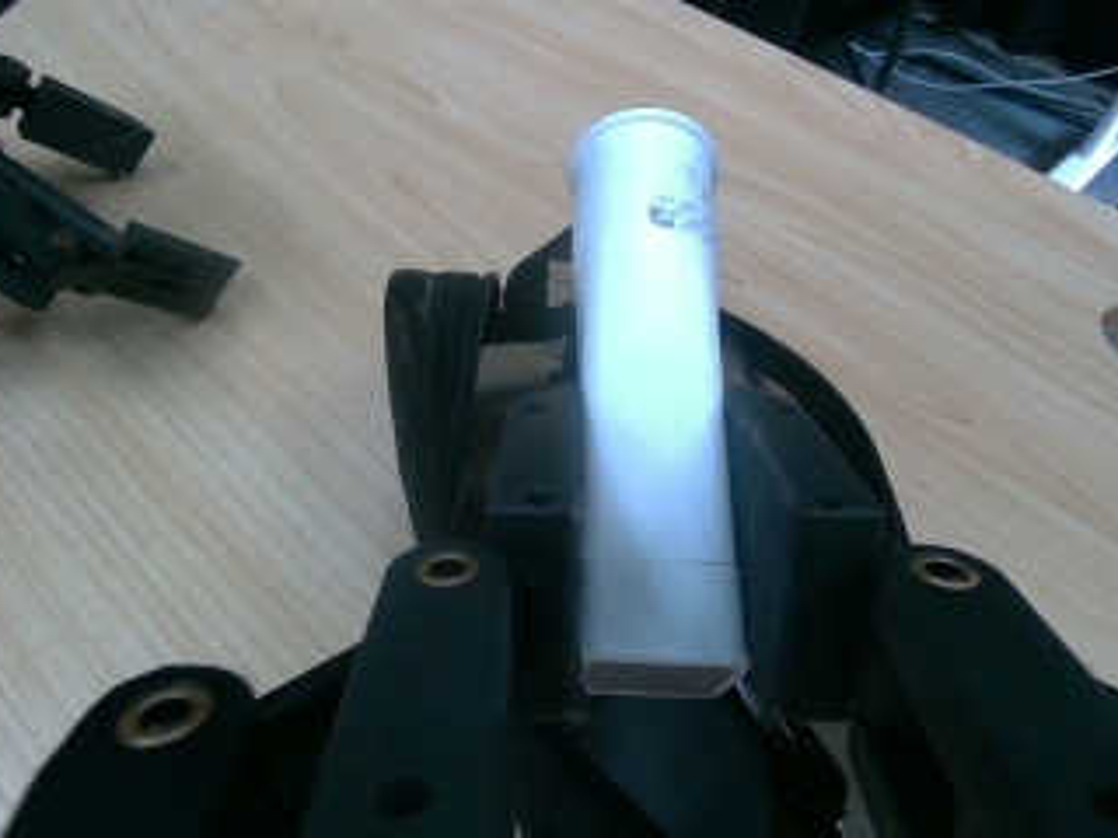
The z-distance from the camera to the white tube is 112 millimetres.
The real width of the white tube is roughly 19 millimetres.
